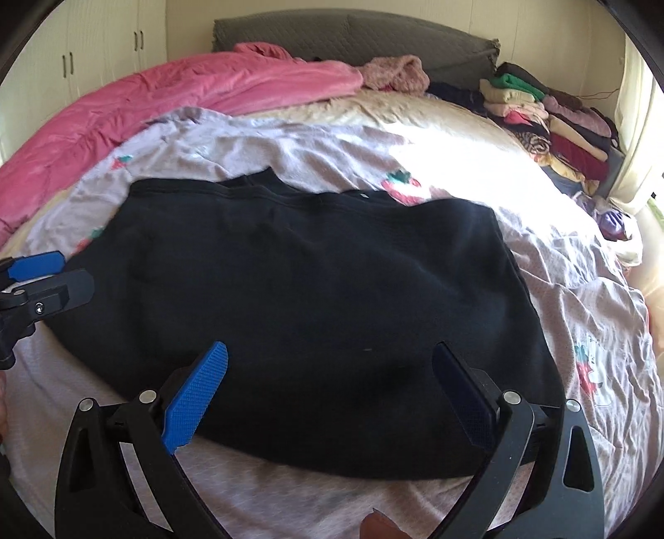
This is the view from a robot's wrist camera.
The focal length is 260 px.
Let me know the depth of the spot at pixel 361,362. Report lengths in inches. Number only.
5.1

5 inches — is the spot at pixel 205,377 closer than that to the camera? (yes/no)
yes

Looking at this photo, is the spot at pixel 402,472 farther from the camera than the spot at pixel 506,232? (yes/no)
no

Report the depth value at the spot at pixel 128,215. Report lengths in inches. Number only.
7.9

How far does the camera sit from the spot at pixel 277,389 in inches? Number only.
4.7

